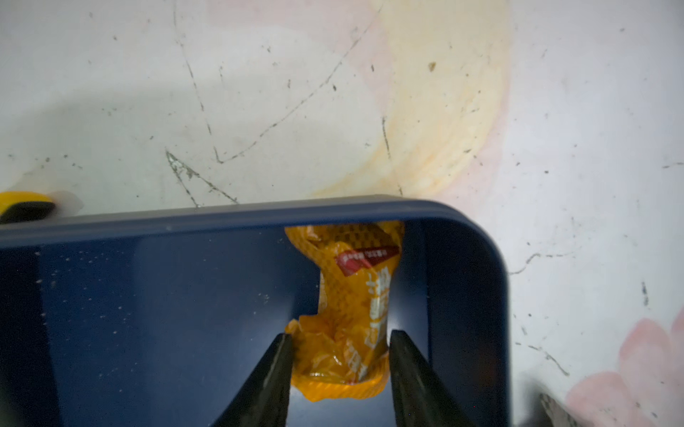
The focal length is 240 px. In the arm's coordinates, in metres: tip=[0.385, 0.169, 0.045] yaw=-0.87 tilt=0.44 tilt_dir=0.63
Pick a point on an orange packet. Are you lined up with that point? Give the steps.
Orange packet: at (348, 314)
Spot straight below the gripper: (339, 339)
Gap right in the image ≈ 0.003 m
Gap up in the image ≈ 0.010 m
Image right, in the arm's axes = (cos(yaw), sin(yaw)) = (cos(-0.87), sin(-0.87)) = (0.645, -0.764)
Image up, in the arm's axes = (-sin(yaw), cos(yaw)) = (0.764, 0.645)
Move = gap right × image right + gap up × image up = 0.003 × (0.645, -0.764) + 0.010 × (0.764, 0.645) = (0.010, 0.004) m
Goal = tip + move = (0.385, 0.169) + (0.010, 0.004) = (0.395, 0.173) m
Length of the move = √(0.010² + 0.004²) = 0.011 m
Lined up (within 0.02 m)? 0.011 < 0.02, so yes
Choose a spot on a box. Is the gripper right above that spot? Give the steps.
Box: at (166, 296)
Spot straight below the gripper: (339, 339)
Gap right in the image ≈ -0.084 m
Gap up in the image ≈ 0.011 m
Image right, in the arm's axes = (cos(yaw), sin(yaw)) = (cos(-0.87), sin(-0.87)) = (0.645, -0.764)
Image up, in the arm's axes = (-sin(yaw), cos(yaw)) = (0.764, 0.645)
Move = gap right × image right + gap up × image up = -0.084 × (0.645, -0.764) + 0.011 × (0.764, 0.645) = (-0.046, 0.071) m
Goal = tip + move = (0.385, 0.169) + (-0.046, 0.071) = (0.339, 0.240) m
Length of the move = √((-0.046)² + 0.071²) = 0.085 m
Lined up (within 0.02 m)? 0.085 ≥ 0.02, so no
